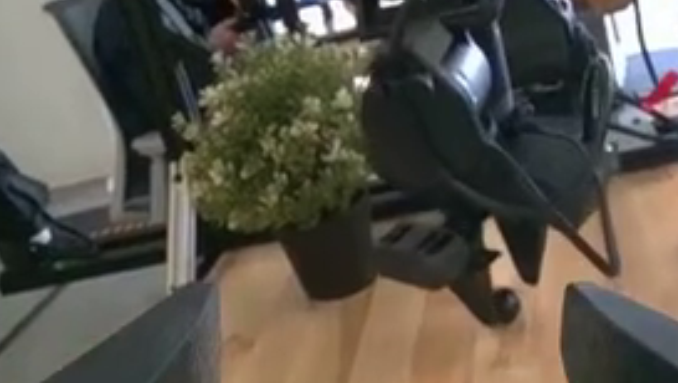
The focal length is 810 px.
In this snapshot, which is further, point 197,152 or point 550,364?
point 197,152

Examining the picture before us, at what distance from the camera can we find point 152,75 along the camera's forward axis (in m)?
0.78

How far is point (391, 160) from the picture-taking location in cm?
42.0

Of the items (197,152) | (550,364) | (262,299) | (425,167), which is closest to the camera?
(425,167)

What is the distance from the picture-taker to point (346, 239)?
657 millimetres

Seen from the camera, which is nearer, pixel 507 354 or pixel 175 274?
pixel 507 354

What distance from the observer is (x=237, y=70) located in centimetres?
61.2

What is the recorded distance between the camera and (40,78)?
440.2 cm

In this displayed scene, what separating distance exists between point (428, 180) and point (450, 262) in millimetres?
63

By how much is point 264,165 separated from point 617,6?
136.9 centimetres

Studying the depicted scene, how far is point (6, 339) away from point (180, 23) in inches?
108.83

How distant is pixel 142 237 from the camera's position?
0.92 meters

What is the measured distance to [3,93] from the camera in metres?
4.45

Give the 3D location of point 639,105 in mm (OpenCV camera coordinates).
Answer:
(296, -85, 792)

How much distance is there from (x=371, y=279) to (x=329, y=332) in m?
0.07

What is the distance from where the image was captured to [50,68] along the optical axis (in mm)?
4379

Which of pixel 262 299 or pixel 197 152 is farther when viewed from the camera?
pixel 262 299

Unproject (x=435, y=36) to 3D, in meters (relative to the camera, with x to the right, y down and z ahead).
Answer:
(0.049, -0.079, 0.408)

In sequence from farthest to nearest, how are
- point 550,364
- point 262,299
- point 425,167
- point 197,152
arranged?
point 262,299, point 197,152, point 550,364, point 425,167

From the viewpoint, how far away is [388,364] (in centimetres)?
56.1

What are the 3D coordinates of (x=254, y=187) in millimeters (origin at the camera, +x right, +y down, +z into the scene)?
(-62, -3, 590)

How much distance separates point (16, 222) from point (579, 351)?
890 mm

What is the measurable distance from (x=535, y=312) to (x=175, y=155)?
1.341 ft
